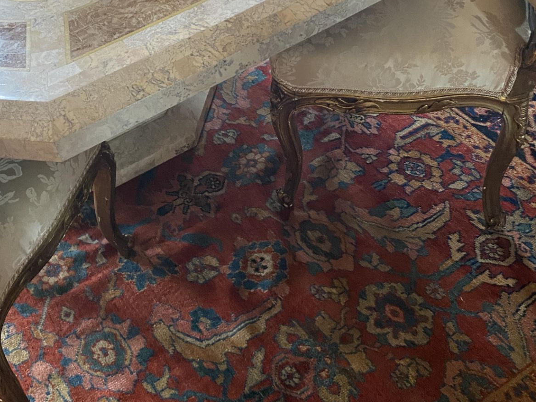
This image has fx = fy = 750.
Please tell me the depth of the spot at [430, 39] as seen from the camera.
~1.49 m

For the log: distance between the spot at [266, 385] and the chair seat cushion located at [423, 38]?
~0.77 m

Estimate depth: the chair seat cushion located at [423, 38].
~1.49 m

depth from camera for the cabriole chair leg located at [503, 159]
~1.61 m

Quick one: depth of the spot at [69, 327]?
~1.67 m

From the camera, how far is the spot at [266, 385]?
~1.52 m

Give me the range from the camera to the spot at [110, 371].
~1.58 m

